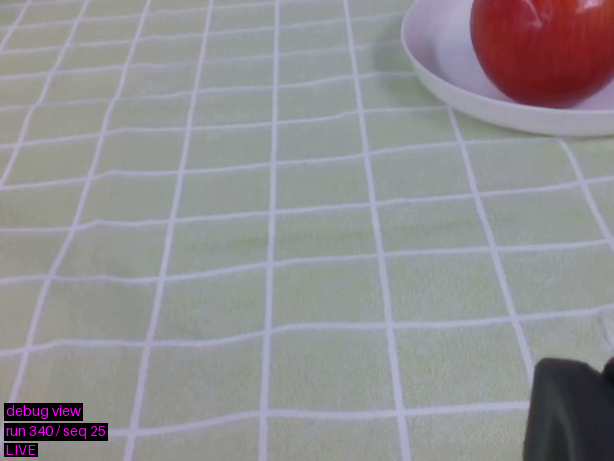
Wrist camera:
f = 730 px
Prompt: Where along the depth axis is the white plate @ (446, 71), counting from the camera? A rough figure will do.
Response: approx. 0.42m

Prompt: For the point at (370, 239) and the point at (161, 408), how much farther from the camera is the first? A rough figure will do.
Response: approx. 0.06m

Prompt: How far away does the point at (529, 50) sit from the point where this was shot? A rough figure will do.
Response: approx. 0.35m

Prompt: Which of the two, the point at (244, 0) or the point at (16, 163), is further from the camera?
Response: the point at (244, 0)

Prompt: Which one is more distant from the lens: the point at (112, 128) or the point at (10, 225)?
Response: the point at (112, 128)

